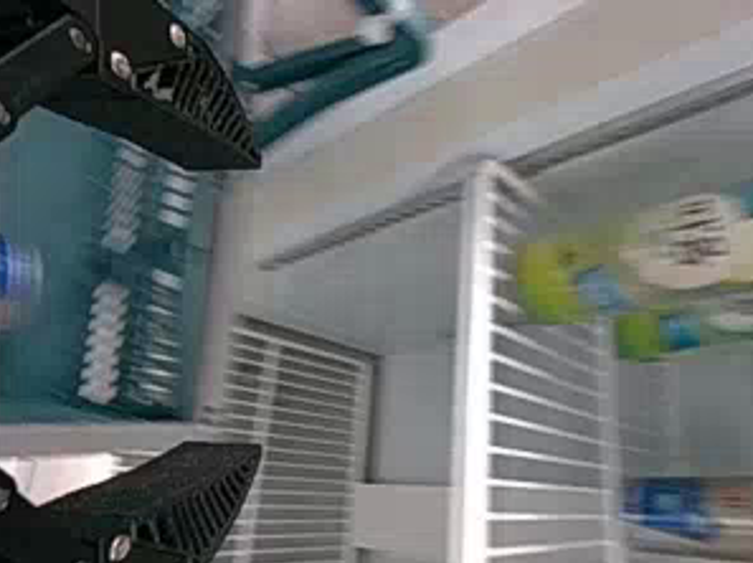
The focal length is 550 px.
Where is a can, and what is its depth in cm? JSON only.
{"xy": [728, 518], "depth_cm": 34.5}
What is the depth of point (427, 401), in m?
0.762
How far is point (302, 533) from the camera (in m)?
0.713
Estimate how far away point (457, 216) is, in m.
0.418
